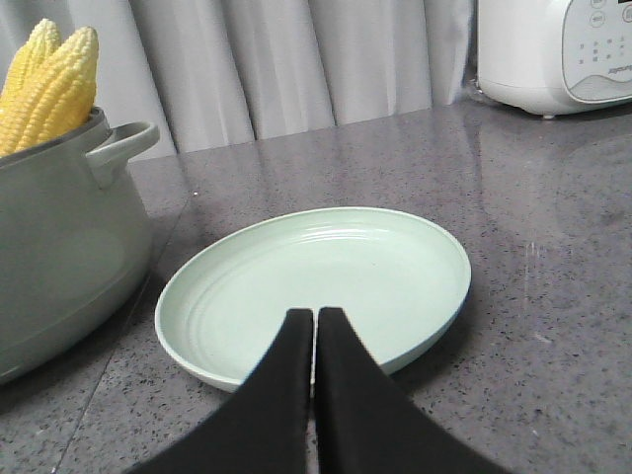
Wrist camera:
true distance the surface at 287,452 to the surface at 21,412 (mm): 295
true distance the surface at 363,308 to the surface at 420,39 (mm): 547
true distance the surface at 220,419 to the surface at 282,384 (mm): 14
